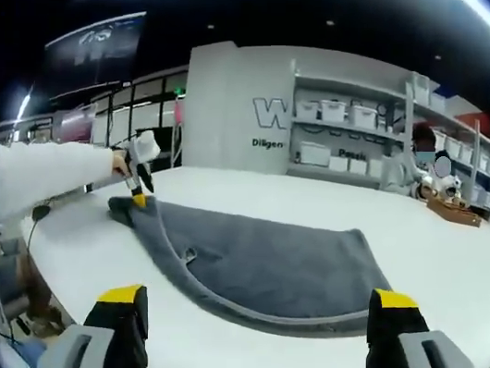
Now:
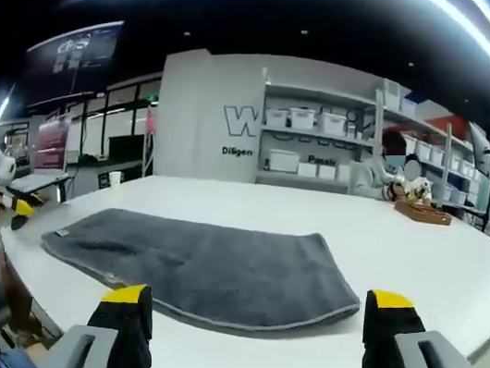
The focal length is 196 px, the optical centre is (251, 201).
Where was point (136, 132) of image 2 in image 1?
[164, 125]
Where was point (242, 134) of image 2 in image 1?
[272, 126]
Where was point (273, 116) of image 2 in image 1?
[303, 108]
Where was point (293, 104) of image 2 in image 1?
[323, 97]
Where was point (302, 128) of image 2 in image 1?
[333, 120]
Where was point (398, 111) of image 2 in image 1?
[428, 106]
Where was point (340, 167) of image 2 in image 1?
[371, 162]
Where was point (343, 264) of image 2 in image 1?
[381, 262]
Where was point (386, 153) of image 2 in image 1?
[417, 148]
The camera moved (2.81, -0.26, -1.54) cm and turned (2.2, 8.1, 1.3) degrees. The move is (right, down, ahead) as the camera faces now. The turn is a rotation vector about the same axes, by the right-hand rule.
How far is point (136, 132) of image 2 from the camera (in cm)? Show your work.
Match in image 1: (164, 125)
Lens distortion: too large to triangulate
Depth by eye ≈ 327.3 cm
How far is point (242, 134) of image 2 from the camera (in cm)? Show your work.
Match in image 1: (272, 126)
Lens distortion: small
Without the rotation = (272, 126) rotated by (-2.2, -8.1, -1.3) degrees = (243, 135)
Parallax in x = 243 - 242 = 1 px, too small to triangulate
Depth by eye ≈ 276.7 cm
